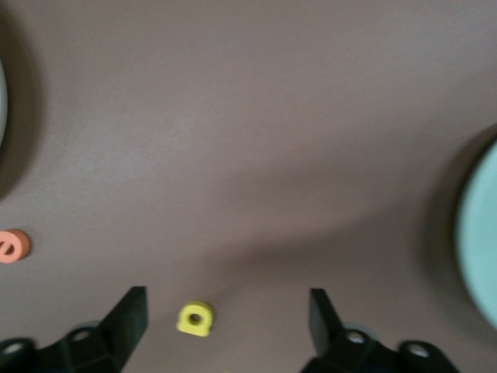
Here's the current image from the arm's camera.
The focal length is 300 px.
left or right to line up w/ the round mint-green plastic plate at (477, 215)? right
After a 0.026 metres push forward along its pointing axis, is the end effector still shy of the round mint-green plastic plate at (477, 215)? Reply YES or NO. YES
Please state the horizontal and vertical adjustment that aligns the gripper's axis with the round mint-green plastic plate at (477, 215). right by 0.182 metres, up by 0.032 metres
